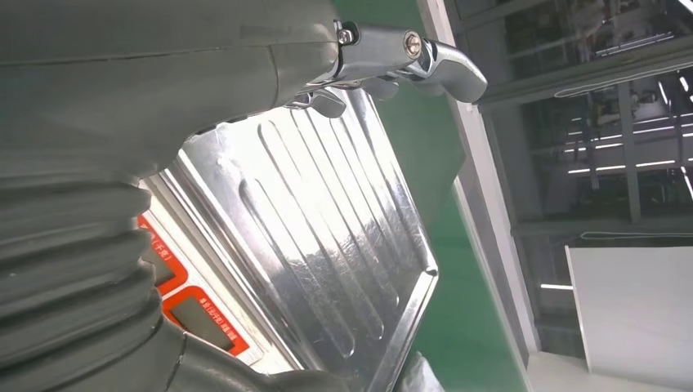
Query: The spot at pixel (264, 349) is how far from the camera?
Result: It's 0.228 m away.
